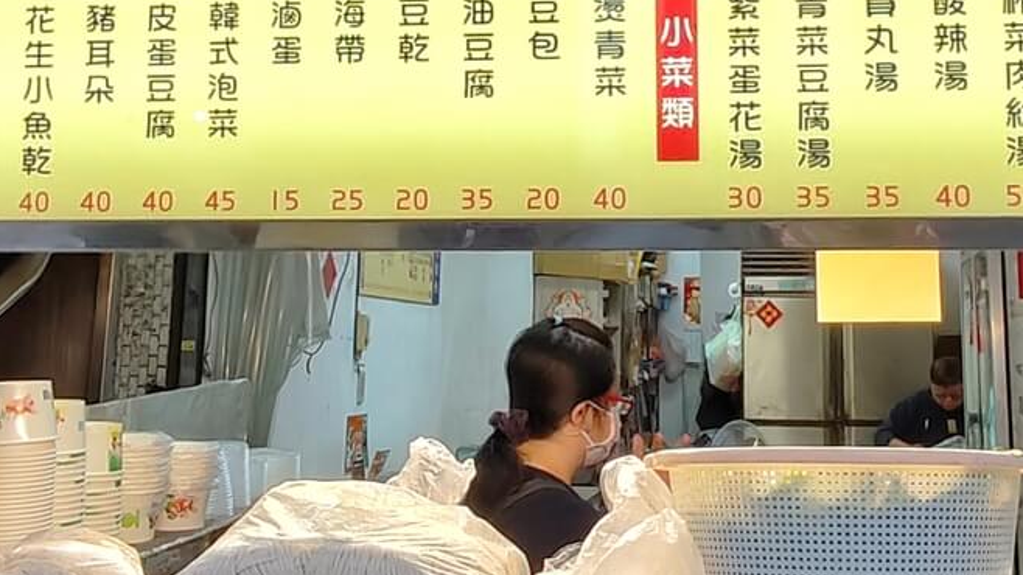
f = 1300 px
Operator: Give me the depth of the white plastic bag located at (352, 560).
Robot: approx. 150 cm
